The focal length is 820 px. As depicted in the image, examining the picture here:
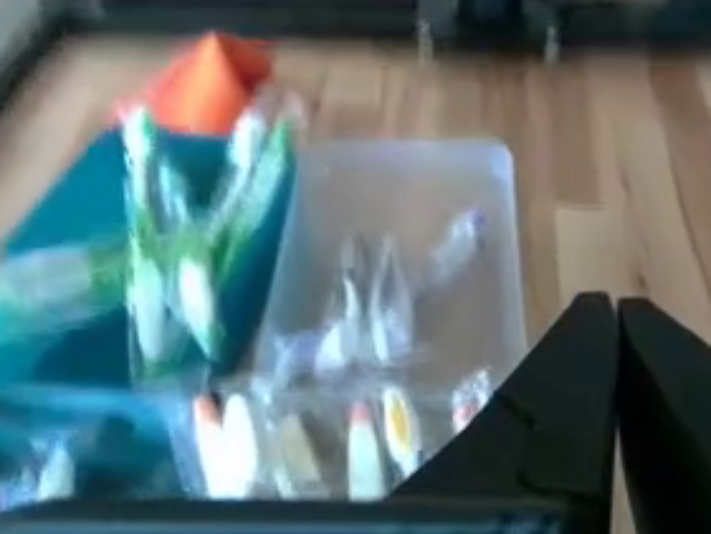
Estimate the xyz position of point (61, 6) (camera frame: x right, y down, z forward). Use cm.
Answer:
(-24.3, -22.2, 74.6)

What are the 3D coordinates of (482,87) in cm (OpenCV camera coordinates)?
(10.2, -14.6, 65.2)

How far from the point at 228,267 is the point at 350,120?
8.37 inches

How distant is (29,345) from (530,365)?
38.5 cm

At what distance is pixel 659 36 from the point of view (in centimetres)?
66.2

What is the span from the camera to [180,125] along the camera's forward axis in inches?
21.96

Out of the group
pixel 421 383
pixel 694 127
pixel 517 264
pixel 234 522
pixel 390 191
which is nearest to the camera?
pixel 234 522

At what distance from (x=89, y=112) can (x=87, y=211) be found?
0.190 m

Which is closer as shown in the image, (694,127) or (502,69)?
(694,127)

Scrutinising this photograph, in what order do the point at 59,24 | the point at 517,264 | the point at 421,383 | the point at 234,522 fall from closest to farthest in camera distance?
the point at 234,522
the point at 421,383
the point at 517,264
the point at 59,24

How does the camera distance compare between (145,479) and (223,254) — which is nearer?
(145,479)

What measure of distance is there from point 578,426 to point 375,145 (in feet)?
1.475

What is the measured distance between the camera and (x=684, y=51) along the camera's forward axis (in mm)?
667

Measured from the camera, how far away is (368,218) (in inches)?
21.28

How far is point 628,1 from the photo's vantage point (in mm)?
679

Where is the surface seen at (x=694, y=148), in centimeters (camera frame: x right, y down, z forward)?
(25.2, -8.8, 57.4)

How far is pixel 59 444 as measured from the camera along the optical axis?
0.386 m

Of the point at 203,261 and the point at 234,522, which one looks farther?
the point at 203,261

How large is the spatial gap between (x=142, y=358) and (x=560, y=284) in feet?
0.776

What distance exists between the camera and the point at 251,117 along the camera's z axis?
0.511m

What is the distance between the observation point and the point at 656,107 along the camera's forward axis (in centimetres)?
61.4

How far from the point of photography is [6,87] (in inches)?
26.92

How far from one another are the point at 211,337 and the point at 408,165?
18.2cm
